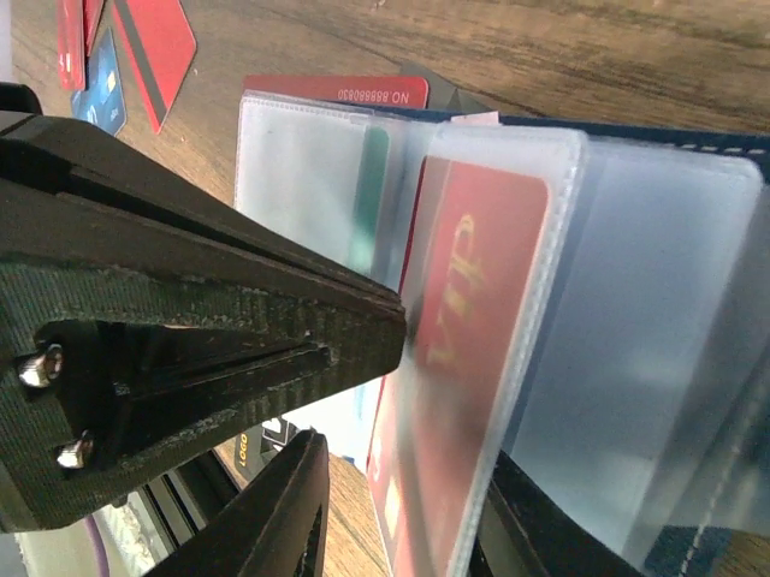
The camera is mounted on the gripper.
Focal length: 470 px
[request] Two claims: the red VIP card at <383, 90> is to the left of the blue VIP card at <100, 105>, or the red VIP card at <383, 90> is to the right of the blue VIP card at <100, 105>, from the camera's view. Which direction appears in the false claim: right or left?
a: right b: left
[reply] b
[request] If a vertical line through the gripper splits the frame and I delete the piece lacking the blue VIP card at <100, 105>, is it the right or left piece that gets deleted?
a: right b: left
[reply] a
